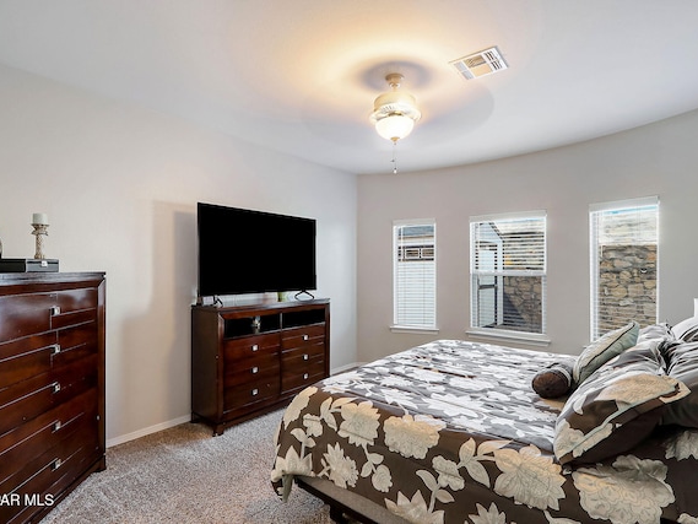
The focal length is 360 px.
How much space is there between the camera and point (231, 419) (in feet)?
10.2

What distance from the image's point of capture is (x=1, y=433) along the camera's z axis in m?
1.75

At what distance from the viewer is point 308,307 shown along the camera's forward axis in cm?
381

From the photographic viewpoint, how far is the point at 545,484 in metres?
1.22

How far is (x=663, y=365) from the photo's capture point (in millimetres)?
1500

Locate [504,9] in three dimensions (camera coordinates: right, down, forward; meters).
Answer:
(0.77, -1.25, 1.75)

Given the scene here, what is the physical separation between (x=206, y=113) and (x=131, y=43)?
3.22 feet

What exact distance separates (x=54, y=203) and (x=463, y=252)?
398 cm

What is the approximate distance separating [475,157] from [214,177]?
2.87 m

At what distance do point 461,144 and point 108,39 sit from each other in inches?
118

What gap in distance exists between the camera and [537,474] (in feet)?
4.07

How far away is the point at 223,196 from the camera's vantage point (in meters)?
3.61

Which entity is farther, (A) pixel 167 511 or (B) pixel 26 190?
(B) pixel 26 190

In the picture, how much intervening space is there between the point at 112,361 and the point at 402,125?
2826 millimetres

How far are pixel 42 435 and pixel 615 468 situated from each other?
106 inches

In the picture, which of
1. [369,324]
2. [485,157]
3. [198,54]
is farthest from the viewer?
[369,324]

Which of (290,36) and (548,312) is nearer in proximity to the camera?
(290,36)

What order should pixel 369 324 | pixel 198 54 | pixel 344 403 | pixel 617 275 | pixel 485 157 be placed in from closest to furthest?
pixel 344 403 → pixel 198 54 → pixel 617 275 → pixel 485 157 → pixel 369 324

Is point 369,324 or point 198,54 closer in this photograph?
point 198,54

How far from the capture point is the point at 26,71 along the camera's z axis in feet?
8.18

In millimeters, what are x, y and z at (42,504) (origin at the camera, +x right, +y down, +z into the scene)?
(-1641, 1303, 1980)

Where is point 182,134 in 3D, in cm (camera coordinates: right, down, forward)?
(-150, -115, 329)

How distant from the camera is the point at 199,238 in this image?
123 inches
